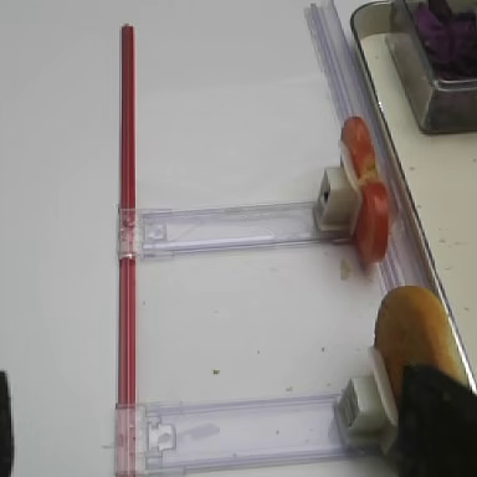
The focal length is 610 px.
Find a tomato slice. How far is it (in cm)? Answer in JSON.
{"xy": [372, 229], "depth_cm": 34.4}
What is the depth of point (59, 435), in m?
0.33
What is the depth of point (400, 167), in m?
0.42
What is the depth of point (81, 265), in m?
0.39
